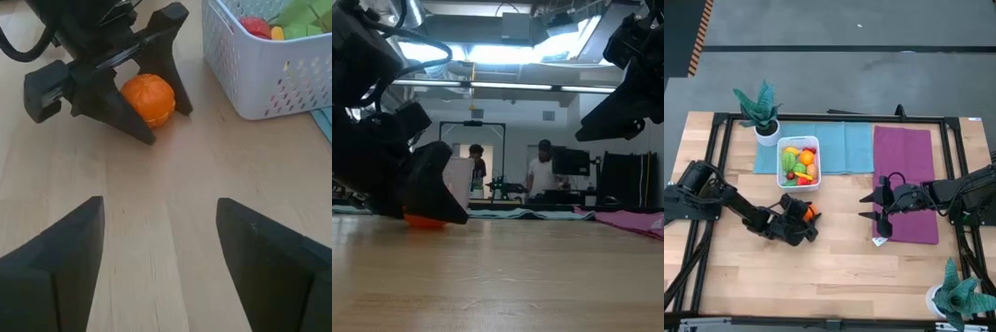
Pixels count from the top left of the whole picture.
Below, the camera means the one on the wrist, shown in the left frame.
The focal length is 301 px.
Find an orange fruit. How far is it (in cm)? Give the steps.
Position in the image: (147, 97)
Edges: (135, 76), (169, 118)
Apparent size = √((169 - 135)² + (118 - 76)²) = 54 px
True size ≈ 5.0 cm
Depth = focal length · true size / apparent size = 301 · 5.0 / 54 = 27.9 cm
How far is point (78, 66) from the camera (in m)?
0.242
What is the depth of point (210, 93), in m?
0.311
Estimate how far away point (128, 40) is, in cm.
26.3
